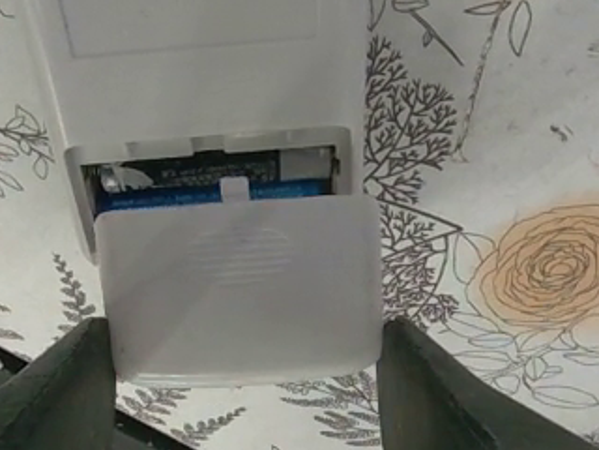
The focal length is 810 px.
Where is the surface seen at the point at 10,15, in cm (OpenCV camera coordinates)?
(-5.0, -3.6, 13.6)

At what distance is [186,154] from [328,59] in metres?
0.03

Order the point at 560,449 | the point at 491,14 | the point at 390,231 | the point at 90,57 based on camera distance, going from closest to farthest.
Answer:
the point at 560,449, the point at 90,57, the point at 491,14, the point at 390,231

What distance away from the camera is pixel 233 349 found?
14.4cm

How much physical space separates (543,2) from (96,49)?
78mm

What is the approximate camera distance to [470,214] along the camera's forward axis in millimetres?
175

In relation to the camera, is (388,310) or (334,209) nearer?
(334,209)

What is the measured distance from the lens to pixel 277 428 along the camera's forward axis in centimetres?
22.0

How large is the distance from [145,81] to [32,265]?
0.07 metres

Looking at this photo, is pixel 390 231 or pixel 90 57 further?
pixel 390 231

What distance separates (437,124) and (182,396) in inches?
3.87

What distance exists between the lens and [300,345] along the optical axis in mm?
144

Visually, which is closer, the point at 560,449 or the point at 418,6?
the point at 560,449

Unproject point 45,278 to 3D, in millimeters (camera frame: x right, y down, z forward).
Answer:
(-57, 12, 177)

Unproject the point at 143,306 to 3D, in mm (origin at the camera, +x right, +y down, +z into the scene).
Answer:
(-28, 14, 141)

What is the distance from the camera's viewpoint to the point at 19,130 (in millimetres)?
152

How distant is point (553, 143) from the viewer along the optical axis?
0.539 feet

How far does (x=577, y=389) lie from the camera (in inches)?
8.59

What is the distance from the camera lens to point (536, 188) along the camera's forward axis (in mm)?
172

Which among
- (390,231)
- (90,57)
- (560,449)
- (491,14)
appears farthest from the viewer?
(390,231)

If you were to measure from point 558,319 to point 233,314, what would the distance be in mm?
94

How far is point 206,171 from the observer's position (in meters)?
0.15

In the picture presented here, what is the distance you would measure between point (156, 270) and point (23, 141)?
40mm
